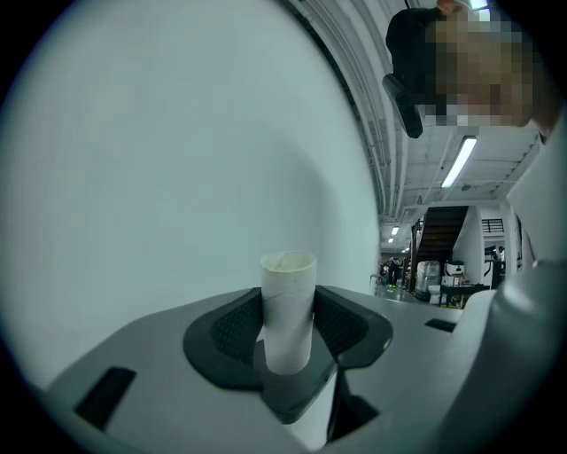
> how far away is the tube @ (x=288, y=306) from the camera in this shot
7.9 centimeters
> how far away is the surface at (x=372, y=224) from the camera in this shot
139.9 centimeters
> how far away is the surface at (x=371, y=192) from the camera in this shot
144.6 centimeters
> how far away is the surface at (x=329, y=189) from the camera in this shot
34.3 centimeters
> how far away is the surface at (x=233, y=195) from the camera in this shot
13.2 centimeters
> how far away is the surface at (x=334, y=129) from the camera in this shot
43.3 centimeters
